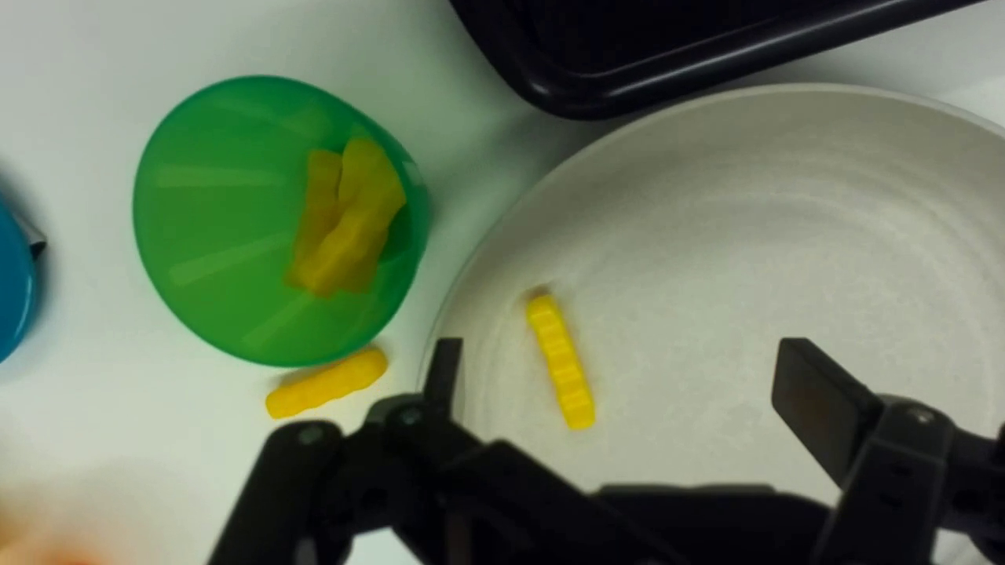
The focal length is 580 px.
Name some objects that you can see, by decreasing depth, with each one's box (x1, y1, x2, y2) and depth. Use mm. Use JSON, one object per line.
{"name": "blue round object", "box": [0, 204, 36, 362], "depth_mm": 239}
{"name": "yellow crinkle-cut fry", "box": [266, 348, 388, 419], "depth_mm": 237}
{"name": "yellow crinkle-cut fry", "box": [526, 294, 595, 429], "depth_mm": 227}
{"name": "white round plate", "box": [437, 85, 1005, 503], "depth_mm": 220}
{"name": "black plastic tray", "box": [451, 0, 981, 120], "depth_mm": 211}
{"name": "green plastic bowl", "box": [133, 76, 429, 366], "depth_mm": 182}

